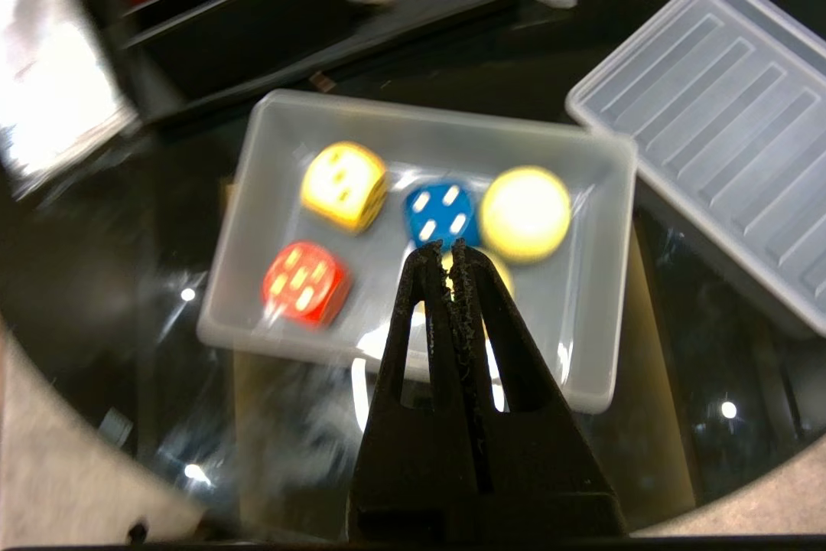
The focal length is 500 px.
1. Measured side to side, is the fuzzy yellow-green tennis ball at pixel (525, 207) larger than 1 inch? Return a boolean.
True
